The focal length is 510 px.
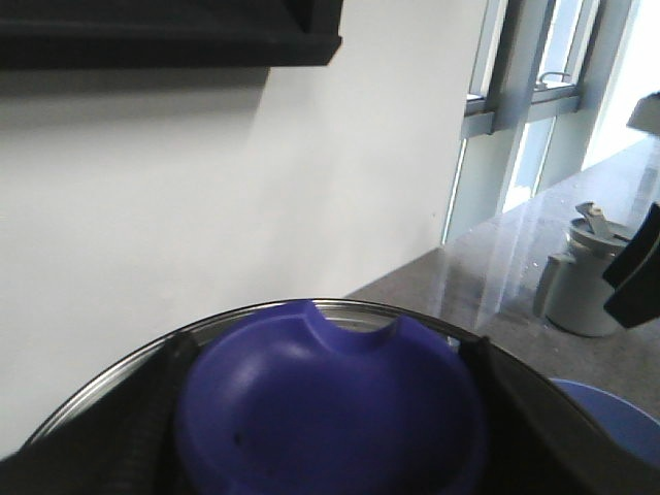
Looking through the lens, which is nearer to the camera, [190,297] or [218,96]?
[218,96]

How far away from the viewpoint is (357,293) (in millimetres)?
654

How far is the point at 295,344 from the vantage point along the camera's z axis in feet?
0.34

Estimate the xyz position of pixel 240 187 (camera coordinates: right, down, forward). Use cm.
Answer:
(-8.0, -3.5, 44.9)

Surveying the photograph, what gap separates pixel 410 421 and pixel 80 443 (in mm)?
54

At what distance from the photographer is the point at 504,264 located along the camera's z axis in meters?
0.77

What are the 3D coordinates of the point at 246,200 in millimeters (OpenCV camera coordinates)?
(-76, -24, 461)

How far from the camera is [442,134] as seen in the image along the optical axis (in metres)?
0.69

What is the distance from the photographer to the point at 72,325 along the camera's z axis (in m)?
0.37

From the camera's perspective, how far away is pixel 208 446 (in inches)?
3.29

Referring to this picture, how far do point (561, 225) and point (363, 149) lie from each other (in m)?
0.54

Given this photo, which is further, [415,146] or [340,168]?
[415,146]

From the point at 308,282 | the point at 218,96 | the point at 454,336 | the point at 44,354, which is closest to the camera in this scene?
the point at 454,336

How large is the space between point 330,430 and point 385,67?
500 millimetres

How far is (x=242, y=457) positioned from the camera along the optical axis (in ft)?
0.28

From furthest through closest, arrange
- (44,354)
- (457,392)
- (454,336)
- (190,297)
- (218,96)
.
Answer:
(190,297), (218,96), (44,354), (454,336), (457,392)

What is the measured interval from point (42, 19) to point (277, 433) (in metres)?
0.23

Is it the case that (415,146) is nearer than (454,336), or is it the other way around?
(454,336)

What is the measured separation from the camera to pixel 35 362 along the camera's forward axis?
0.36 meters

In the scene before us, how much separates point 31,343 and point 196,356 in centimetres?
31.3

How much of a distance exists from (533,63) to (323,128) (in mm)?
1134

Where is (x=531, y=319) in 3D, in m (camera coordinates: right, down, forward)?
(0.251, 0.115, 0.640)

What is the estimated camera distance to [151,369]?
8.8 centimetres
